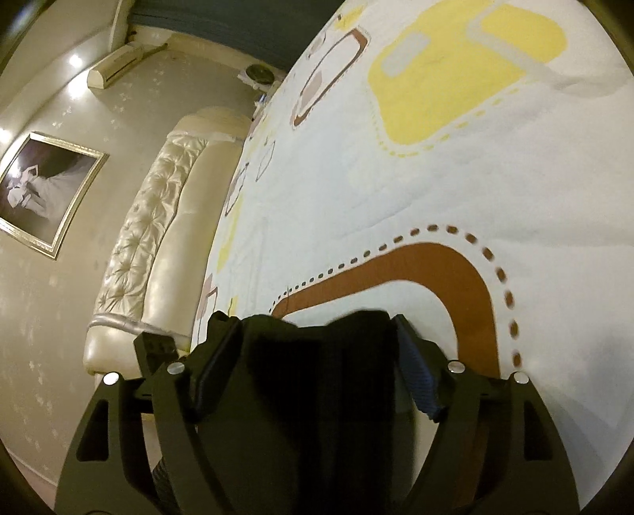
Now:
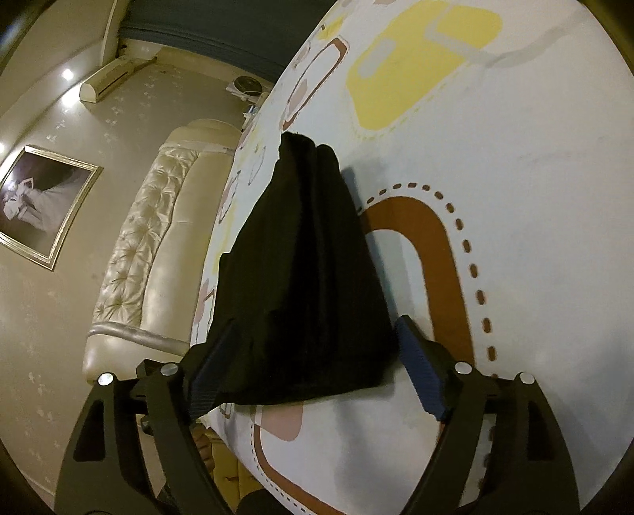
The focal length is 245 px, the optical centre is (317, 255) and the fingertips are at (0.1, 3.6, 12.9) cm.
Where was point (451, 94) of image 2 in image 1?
[509, 116]
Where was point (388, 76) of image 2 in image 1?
[422, 78]
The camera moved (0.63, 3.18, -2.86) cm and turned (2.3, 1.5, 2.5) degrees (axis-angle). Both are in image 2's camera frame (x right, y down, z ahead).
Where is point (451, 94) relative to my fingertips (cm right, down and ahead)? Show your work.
Match in image 1: (509, 116)
Lens distortion: too large to triangulate
Depth ~ 11.5 cm
Right of the camera ~ 8.7 cm
Down from the camera ~ -10.5 cm
Offset = (right, down, depth) - fingertips = (8.7, -10.5, 11.5) - (0.1, 3.6, 12.9) = (8.6, -14.1, -1.4) cm
Would the fingertips close on that exact spot? no
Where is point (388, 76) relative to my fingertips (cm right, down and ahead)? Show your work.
Match in image 1: (422, 78)
Lens distortion: too large to triangulate
Depth ~ 18.4 cm
Right of the camera ~ 7.0 cm
Down from the camera ~ -17.5 cm
Offset = (right, down, depth) - fingertips = (7.0, -17.5, 18.4) - (0.1, 3.6, 12.9) = (6.9, -21.1, 5.5) cm
Would the fingertips close on that exact spot? no
